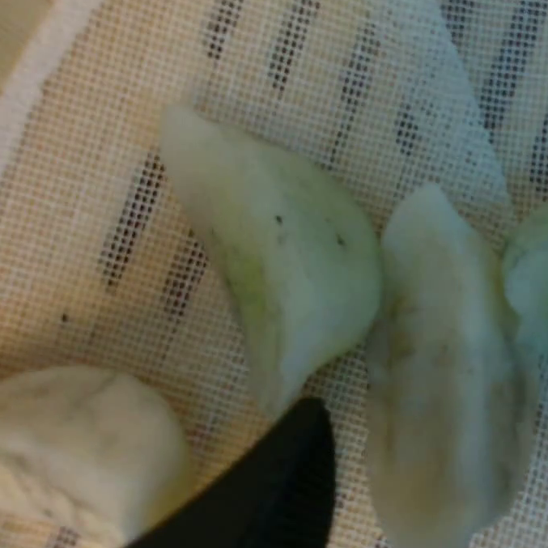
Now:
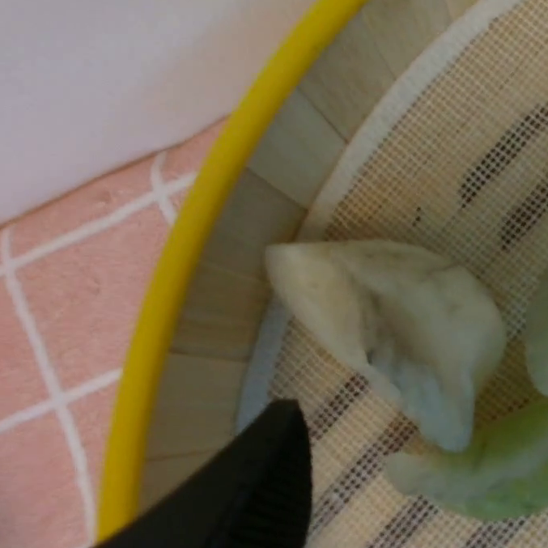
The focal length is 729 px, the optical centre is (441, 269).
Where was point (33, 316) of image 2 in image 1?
out of view
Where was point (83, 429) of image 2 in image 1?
out of view
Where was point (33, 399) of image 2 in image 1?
out of view
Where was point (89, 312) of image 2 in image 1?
out of view
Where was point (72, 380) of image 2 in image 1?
out of view
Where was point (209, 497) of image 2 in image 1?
on the gripper
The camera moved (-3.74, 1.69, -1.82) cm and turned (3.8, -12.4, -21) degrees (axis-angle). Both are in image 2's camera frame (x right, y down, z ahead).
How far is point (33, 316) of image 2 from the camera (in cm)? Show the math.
Match in image 1: out of view, so can't triangulate
Estimated depth ≈ 19.1 cm
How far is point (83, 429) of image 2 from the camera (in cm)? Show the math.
Match in image 1: out of view, so can't triangulate
Estimated depth ≈ 18.5 cm
